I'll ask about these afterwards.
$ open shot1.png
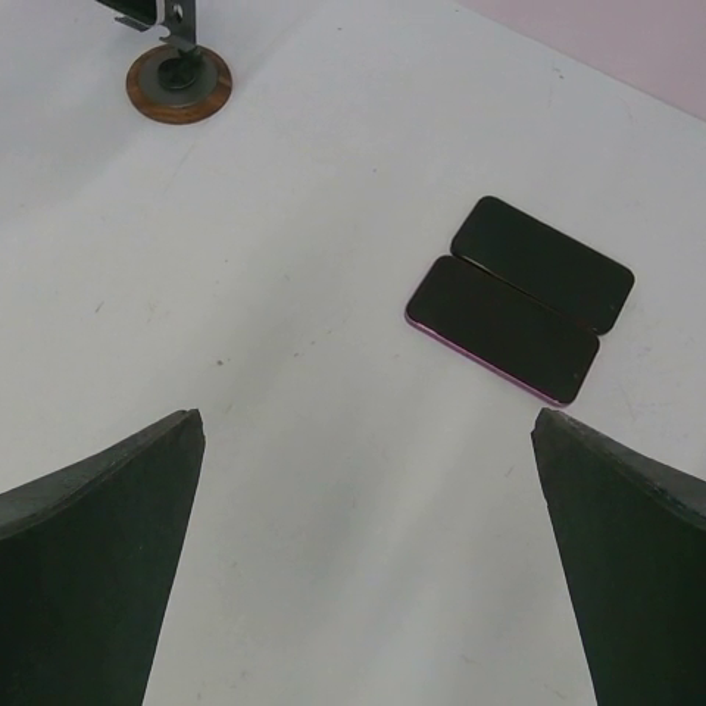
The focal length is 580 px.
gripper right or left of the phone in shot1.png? Left
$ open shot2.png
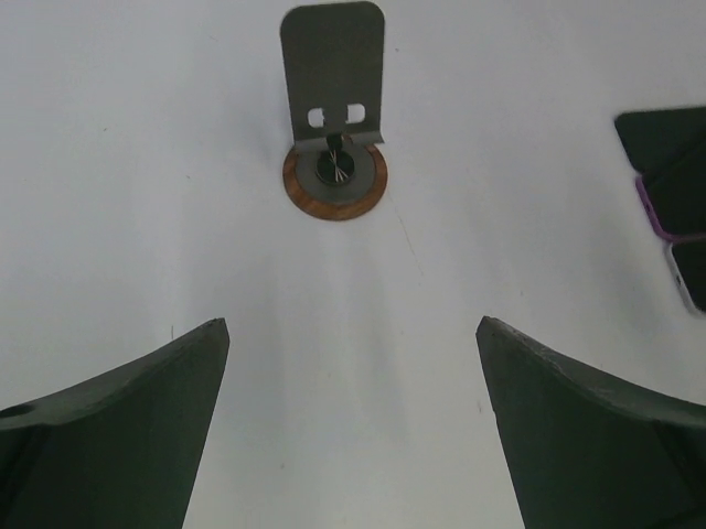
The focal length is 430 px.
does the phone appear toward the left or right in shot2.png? Right
